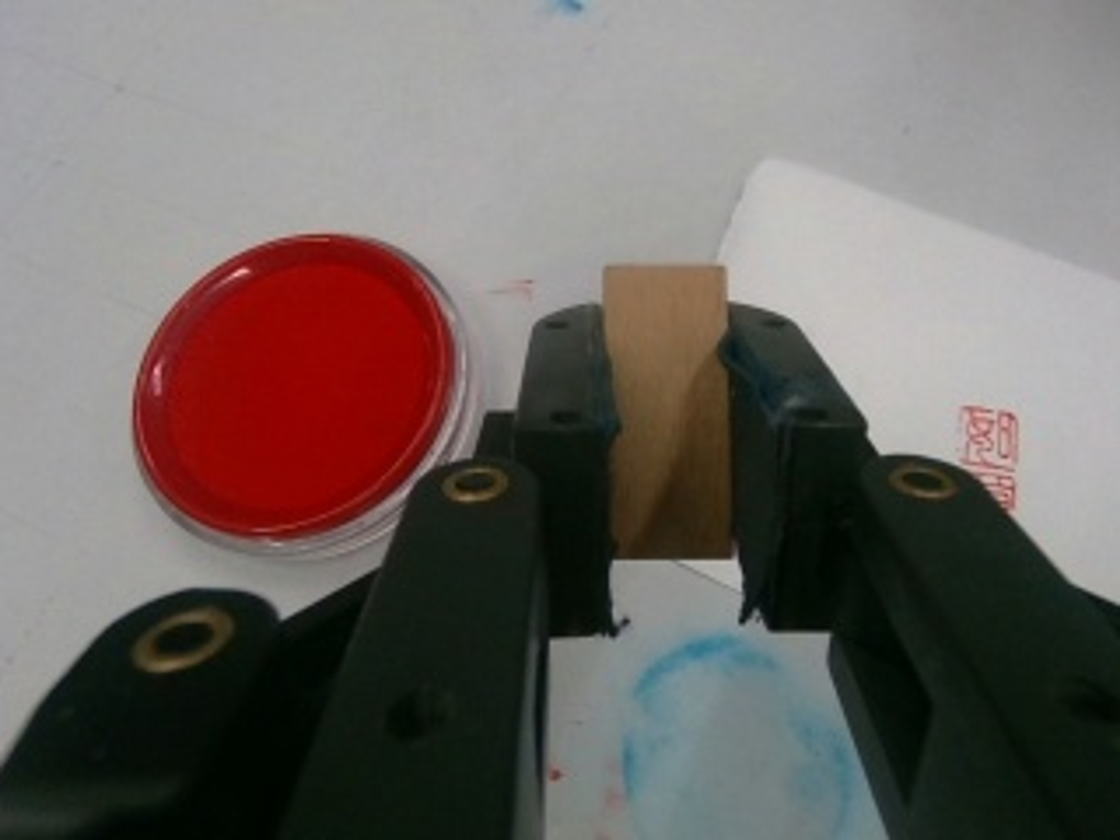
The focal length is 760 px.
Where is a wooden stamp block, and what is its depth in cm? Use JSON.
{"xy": [666, 407], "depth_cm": 10.3}
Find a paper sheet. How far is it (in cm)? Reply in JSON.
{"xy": [1104, 404], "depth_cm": 17.2}
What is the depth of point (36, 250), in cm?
21.1
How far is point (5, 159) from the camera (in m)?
0.22
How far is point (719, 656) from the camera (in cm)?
16.1
